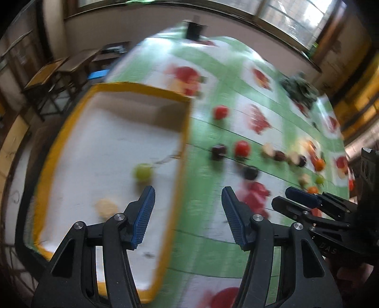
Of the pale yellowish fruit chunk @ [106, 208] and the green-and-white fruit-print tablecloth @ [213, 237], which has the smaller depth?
pale yellowish fruit chunk
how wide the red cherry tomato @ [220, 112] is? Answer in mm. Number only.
30
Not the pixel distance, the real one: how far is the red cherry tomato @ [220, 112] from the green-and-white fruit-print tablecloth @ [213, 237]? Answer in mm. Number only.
215
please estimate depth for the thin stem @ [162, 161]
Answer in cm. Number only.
21.6
